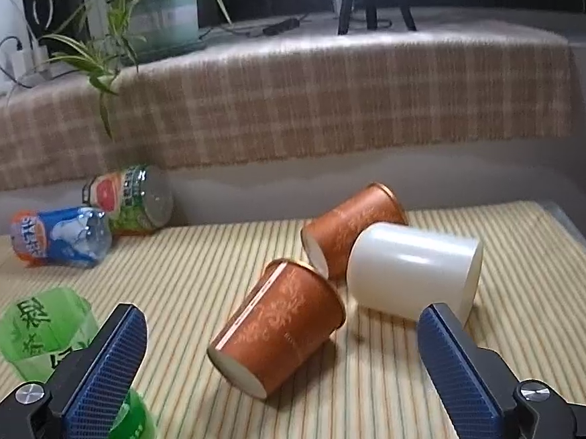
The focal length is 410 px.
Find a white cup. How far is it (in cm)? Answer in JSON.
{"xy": [399, 271], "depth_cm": 28.7}
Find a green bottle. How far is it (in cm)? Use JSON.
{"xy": [49, 325], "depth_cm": 20.5}
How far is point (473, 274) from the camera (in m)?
0.279
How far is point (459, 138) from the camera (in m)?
0.470
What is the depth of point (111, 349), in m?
0.090
